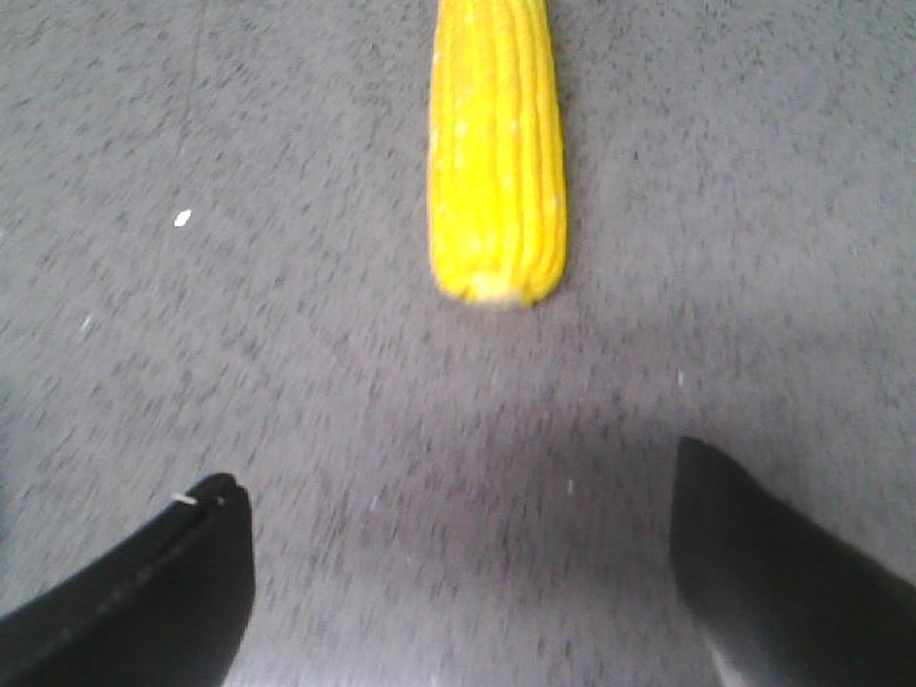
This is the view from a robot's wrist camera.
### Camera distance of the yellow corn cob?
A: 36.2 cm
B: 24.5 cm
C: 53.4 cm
B

